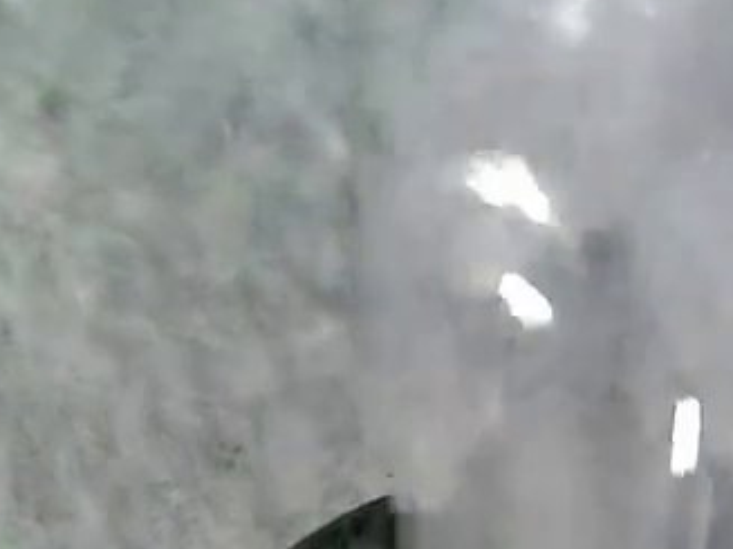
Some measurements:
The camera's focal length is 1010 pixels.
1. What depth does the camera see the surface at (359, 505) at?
Approximately 130 mm
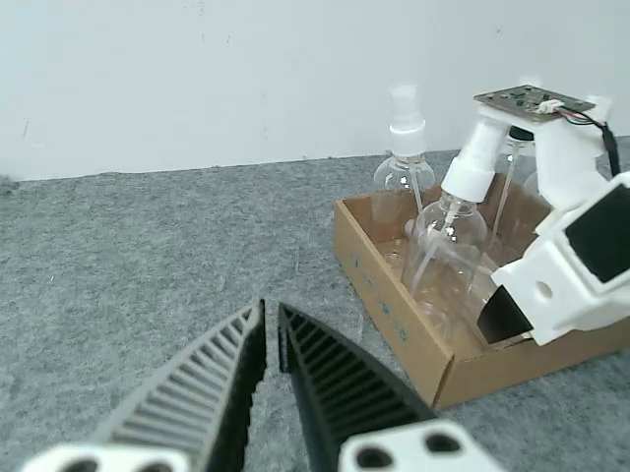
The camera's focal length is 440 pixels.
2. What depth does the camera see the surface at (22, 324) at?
Approximately 315 mm
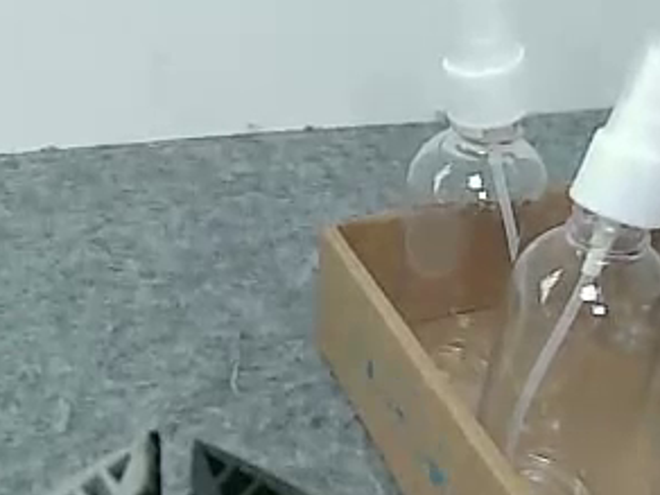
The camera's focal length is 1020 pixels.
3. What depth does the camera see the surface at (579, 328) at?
Approximately 277 mm
